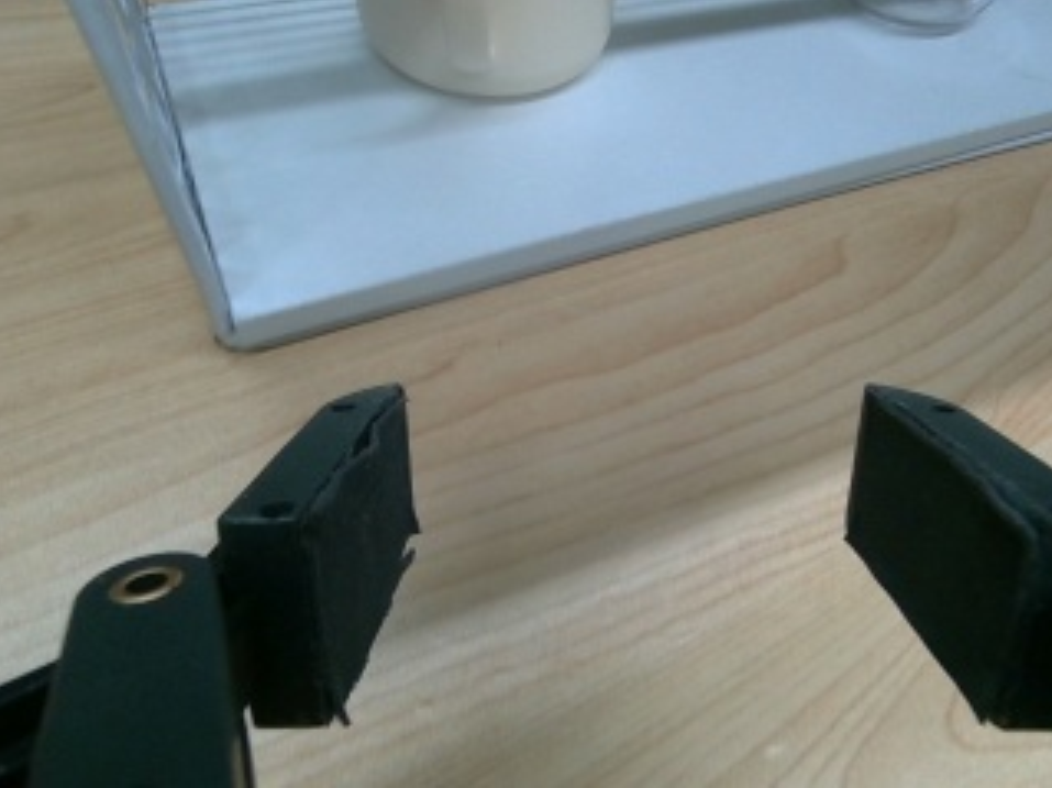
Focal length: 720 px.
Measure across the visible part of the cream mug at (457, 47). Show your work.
Physical span ~ 7.5 cm
Edge pixels: (374, 47), (605, 47)
Span in pixels = 605 - 374 = 231 px
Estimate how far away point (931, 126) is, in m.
0.25
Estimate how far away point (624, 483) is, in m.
0.17
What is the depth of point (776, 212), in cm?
24.0
